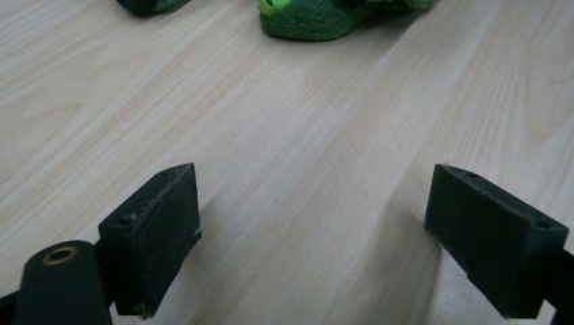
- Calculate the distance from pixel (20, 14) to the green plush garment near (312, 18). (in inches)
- ~6.1in
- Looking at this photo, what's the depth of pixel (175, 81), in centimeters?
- ~13.5cm
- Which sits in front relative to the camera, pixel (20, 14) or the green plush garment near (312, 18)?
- The green plush garment near (312, 18)
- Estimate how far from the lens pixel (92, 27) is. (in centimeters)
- ~15.2cm
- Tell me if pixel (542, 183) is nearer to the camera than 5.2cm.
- No
